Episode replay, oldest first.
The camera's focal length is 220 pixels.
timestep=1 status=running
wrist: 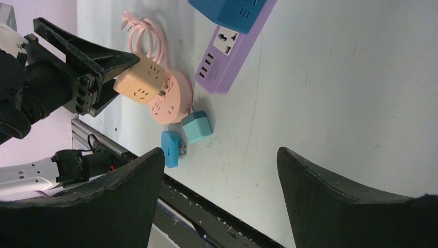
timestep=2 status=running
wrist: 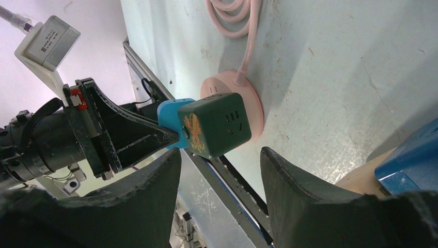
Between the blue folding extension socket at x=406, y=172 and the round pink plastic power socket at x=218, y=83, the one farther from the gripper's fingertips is the round pink plastic power socket.
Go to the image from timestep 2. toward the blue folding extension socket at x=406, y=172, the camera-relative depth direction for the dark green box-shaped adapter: closer
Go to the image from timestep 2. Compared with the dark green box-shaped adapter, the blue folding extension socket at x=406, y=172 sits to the right in the photo.
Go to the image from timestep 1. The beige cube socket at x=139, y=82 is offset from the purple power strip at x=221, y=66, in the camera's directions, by 12.4 cm left, 1.9 cm down and 2.5 cm forward.
